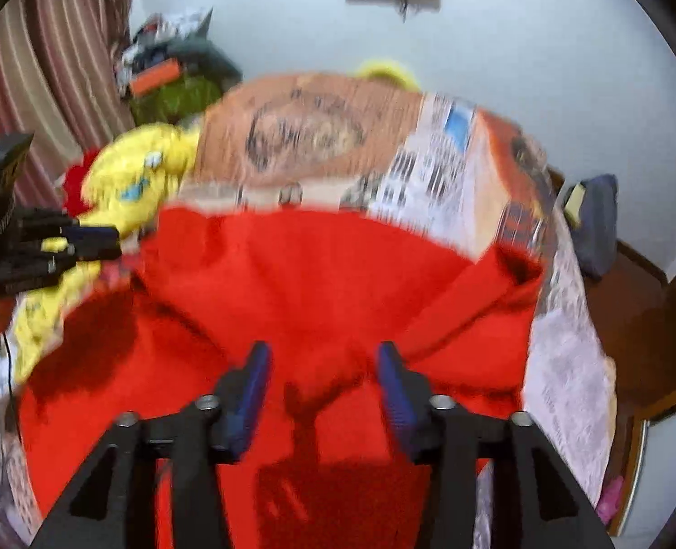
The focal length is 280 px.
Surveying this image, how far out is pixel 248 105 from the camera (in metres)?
0.490

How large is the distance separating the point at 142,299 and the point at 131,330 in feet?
0.122

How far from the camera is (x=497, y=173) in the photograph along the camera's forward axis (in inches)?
16.43

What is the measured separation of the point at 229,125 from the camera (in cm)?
48.4

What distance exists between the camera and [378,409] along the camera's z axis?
0.176 meters

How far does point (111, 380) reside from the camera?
0.189m

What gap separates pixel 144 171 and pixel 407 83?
116.0 cm

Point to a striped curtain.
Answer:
(36,94)

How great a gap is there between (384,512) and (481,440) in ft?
0.419

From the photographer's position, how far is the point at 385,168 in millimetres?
391

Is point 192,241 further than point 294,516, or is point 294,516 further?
point 192,241

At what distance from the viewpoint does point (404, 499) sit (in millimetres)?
135

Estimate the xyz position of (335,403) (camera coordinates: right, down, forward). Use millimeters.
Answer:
(-1, 92, 184)

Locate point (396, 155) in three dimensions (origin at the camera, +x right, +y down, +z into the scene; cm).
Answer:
(9.2, -18.5, 40.0)

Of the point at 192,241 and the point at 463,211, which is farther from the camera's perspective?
the point at 463,211

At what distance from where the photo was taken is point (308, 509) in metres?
0.134

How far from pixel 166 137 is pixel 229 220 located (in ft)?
1.453

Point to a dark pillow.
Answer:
(597, 225)
